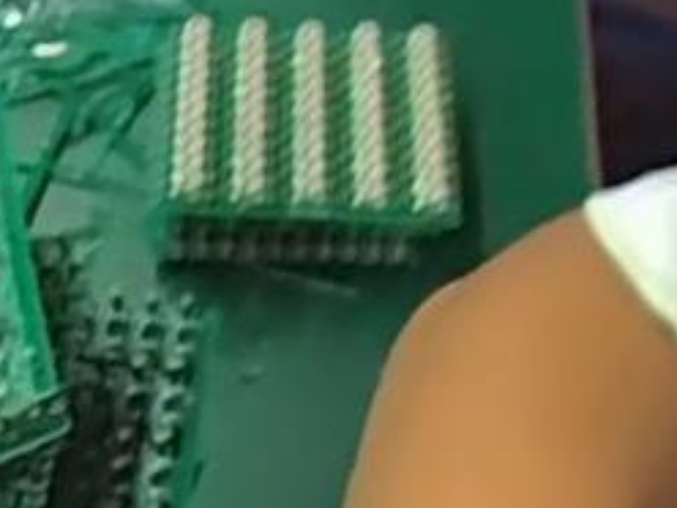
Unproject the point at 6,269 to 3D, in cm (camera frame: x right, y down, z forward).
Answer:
(-5.7, 0.2, 27.4)

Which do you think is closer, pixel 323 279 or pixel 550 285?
pixel 550 285

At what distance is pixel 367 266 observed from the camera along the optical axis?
49.6 centimetres

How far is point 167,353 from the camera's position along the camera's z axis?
336mm

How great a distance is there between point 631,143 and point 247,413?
22.83 inches

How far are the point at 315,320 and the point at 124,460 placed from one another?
6.72 inches

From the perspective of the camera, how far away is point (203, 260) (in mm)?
492

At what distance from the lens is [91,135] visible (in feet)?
1.75

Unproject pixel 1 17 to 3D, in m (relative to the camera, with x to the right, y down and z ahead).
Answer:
(-0.120, -0.084, 0.567)

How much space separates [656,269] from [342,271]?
15.2 cm

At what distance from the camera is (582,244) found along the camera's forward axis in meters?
0.38

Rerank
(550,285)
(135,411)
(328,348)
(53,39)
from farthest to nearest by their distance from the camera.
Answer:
1. (53,39)
2. (328,348)
3. (550,285)
4. (135,411)

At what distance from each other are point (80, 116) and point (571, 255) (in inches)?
8.48

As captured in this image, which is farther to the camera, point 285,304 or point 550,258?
point 285,304

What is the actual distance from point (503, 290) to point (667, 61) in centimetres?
91.9

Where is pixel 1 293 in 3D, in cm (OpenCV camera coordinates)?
(-5.8, 0.7, 27.1)

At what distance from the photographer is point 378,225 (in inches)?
19.12

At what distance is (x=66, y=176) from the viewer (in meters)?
0.53

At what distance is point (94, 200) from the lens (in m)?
0.52

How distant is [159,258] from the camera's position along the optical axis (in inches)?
19.32

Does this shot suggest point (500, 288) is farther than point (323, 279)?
No

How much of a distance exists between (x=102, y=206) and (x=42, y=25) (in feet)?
0.29

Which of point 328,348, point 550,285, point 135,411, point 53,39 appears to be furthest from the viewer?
point 53,39
